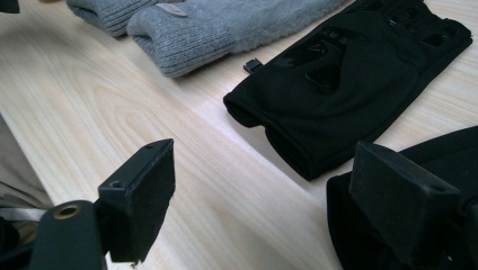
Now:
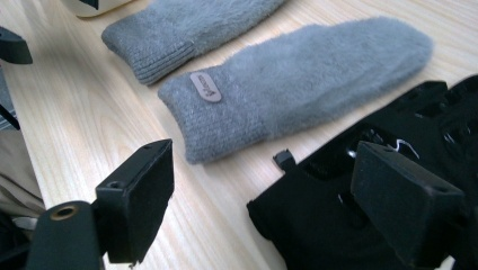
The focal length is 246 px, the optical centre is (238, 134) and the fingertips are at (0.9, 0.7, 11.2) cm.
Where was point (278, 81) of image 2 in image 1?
out of view
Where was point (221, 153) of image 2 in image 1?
[193, 59]
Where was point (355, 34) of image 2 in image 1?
out of view
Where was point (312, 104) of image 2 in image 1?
[270, 10]
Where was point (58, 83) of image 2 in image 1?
[26, 53]
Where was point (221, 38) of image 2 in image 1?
out of view
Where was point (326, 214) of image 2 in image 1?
[297, 88]
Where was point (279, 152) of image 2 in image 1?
[248, 61]
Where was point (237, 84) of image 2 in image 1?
[200, 9]
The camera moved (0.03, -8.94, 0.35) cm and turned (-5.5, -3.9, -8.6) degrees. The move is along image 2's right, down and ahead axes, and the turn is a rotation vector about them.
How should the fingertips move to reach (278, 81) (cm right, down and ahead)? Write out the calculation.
In image 1: out of view, so can't triangulate
Estimated depth ≈ 18.8 cm
Right of the camera = (x - centre x) · depth / focal length = (278 - 238) · 18.8 / 246 = 3.1 cm
Down from the camera = (y - centre y) · depth / focal length = (81 - 134) · 18.8 / 246 = -4.1 cm
Offset = (right, down, depth) - fingertips = (3.1, -4.1, 18.8) - (0.9, 0.7, 11.2) = (2.2, -4.8, 7.6) cm
Between the fingers? no
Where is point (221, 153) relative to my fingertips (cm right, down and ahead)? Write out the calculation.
In image 1: (193, 59)
Lens distortion: small
Without the rotation = (193, 59) rotated by (5.5, 3.9, 8.6) degrees = (223, 28)
Shift in y = 28 - 153 = -125 px
Pixels from centre = 28 - 134 = -106 px
Depth = (focal length · move down - pixels from centre · move ahead) / shift = (246 · (-8.94) - (-106) · 0.35) / (-125) = (-2199.24 - (-37.1)) / (-125) = -2162.14 / (-125) = 17.3 cm
Right of the camera = (x - centre x) · depth / focal length = (221 - 238) · 17.3 / 246 = -1.2 cm
Down from the camera = (y - centre y) · depth / focal length = (153 - 134) · 17.3 / 246 = 1.3 cm
Offset = (right, down, depth) - fingertips = (-1.2, 1.3, 17.3) - (0.9, 0.7, 11.2) = (-2.1, 0.6, 6.1) cm
Between the fingers? no
